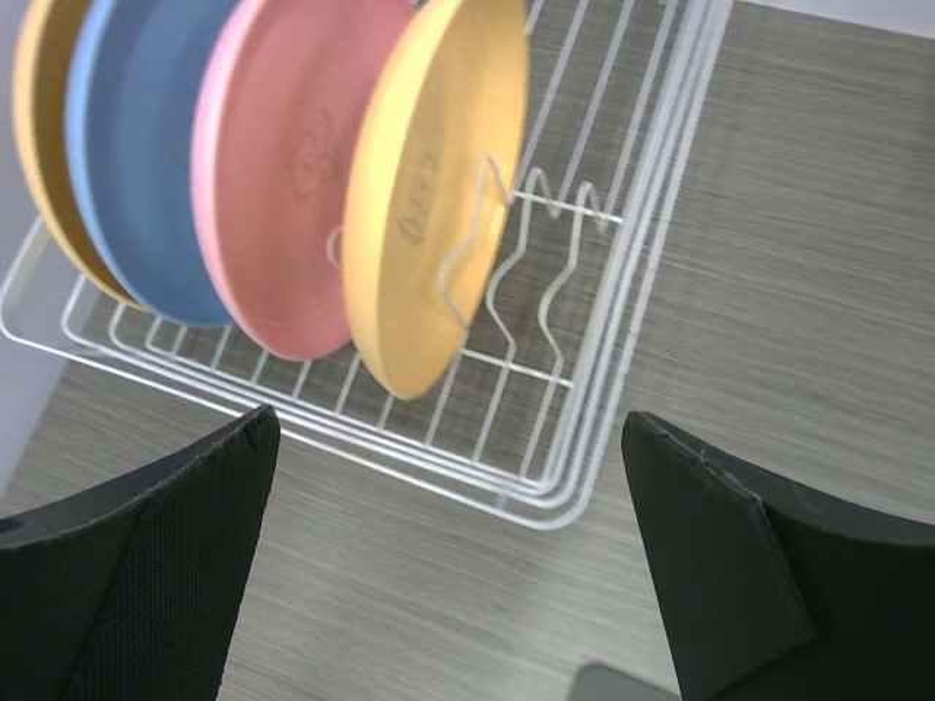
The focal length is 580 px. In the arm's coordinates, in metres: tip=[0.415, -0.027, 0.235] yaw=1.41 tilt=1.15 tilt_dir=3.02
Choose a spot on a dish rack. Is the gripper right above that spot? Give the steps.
Dish rack: pixel (507, 437)
Where the gripper would land: (489, 475)
Offset right in the image: about 0.012 m
Offset up in the image: about 0.022 m
Image right, in the arm's axes = (cos(yaw), sin(yaw)) = (cos(1.41), sin(1.41)) = (0.160, 0.987)
Image up, in the arm's axes = (-sin(yaw), cos(yaw)) = (-0.987, 0.160)
Move = offset right * image right + offset up * image up = 0.012 * (0.160, 0.987) + 0.022 * (-0.987, 0.160) = (-0.020, 0.015) m
Target = tip + move = (0.415, -0.027) + (-0.020, 0.015) = (0.395, -0.012) m
Distance to move = sqrt((-0.020)^2 + 0.015^2) = 0.025 m
Lined up (within 0.02 m)? 0.025 >= 0.02, so no
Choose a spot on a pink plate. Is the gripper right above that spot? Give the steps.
Pink plate: pixel (297, 64)
Where the gripper would land: (489, 475)
Offset right in the image: about -0.079 m
Offset up in the image: about 0.173 m
Image right, in the arm's axes = (cos(yaw), sin(yaw)) = (cos(1.41), sin(1.41)) = (0.160, 0.987)
Image up, in the arm's axes = (-sin(yaw), cos(yaw)) = (-0.987, 0.160)
Move = offset right * image right + offset up * image up = -0.079 * (0.160, 0.987) + 0.173 * (-0.987, 0.160) = (-0.183, -0.050) m
Target = tip + move = (0.415, -0.027) + (-0.183, -0.050) = (0.232, -0.077) m
Distance to move = sqrt((-0.183)^2 + (-0.050)^2) = 0.190 m
Lined up (within 0.02 m)? 0.190 >= 0.02, so no
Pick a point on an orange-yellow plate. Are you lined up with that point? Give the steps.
Orange-yellow plate: pixel (446, 110)
Where the gripper would land: (489, 475)
Offset right in the image: about -0.014 m
Offset up in the image: about 0.168 m
Image right, in the arm's axes = (cos(yaw), sin(yaw)) = (cos(1.41), sin(1.41)) = (0.160, 0.987)
Image up, in the arm's axes = (-sin(yaw), cos(yaw)) = (-0.987, 0.160)
Move = offset right * image right + offset up * image up = -0.014 * (0.160, 0.987) + 0.168 * (-0.987, 0.160) = (-0.168, 0.013) m
Target = tip + move = (0.415, -0.027) + (-0.168, 0.013) = (0.247, -0.014) m
Distance to move = sqrt((-0.168)^2 + 0.013^2) = 0.169 m
Lined up (within 0.02 m)? 0.169 >= 0.02, so no
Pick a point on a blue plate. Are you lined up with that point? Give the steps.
Blue plate: pixel (140, 57)
Where the gripper would land: (489, 475)
Offset right in the image: about -0.137 m
Offset up in the image: about 0.162 m
Image right, in the arm's axes = (cos(yaw), sin(yaw)) = (cos(1.41), sin(1.41)) = (0.160, 0.987)
Image up, in the arm's axes = (-sin(yaw), cos(yaw)) = (-0.987, 0.160)
Move = offset right * image right + offset up * image up = -0.137 * (0.160, 0.987) + 0.162 * (-0.987, 0.160) = (-0.182, -0.109) m
Target = tip + move = (0.415, -0.027) + (-0.182, -0.109) = (0.233, -0.136) m
Distance to move = sqrt((-0.182)^2 + (-0.109)^2) = 0.212 m
Lined up (within 0.02 m)? 0.212 >= 0.02, so no
